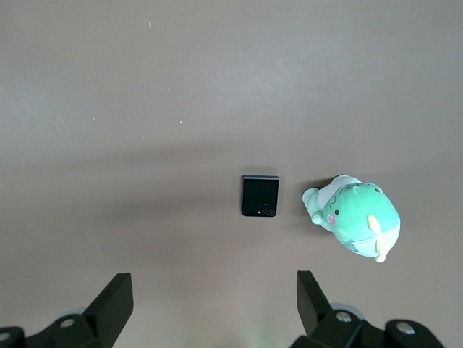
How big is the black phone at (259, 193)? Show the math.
Real size ≈ 8.4 cm
Endpoints: (259, 216), (260, 175)
Apparent size = √((260 − 259)² + (216 − 175)²) = 41 px
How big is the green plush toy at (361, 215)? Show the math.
Real size ≈ 14.9 cm
Endpoints: (324, 187), (395, 242)
Apparent size = √((395 − 324)² + (242 − 187)²) = 90 px
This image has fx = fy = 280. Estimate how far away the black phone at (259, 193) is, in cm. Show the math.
Depth = focal length × real size ÷ apparent size = 280 × 8.4 ÷ 41 = 57.4 cm
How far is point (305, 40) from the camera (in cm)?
50.2
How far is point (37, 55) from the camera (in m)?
0.506
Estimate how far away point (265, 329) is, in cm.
64.4
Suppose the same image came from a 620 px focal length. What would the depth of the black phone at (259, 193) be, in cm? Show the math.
Depth = focal length × real size ÷ apparent size = 620 × 8.4 ÷ 41 = 127.0 cm
